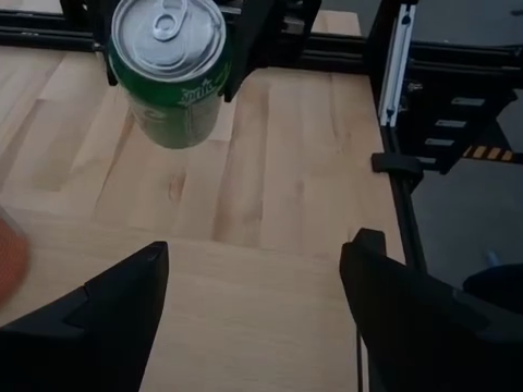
Prompt: What's the approach distance from the fingertips to the can at (x=169, y=50)? A rough figure will do.
Response: 94 millimetres.

Prompt: The can at (x=169, y=50), left of the hand or right of it?
Response: Left.

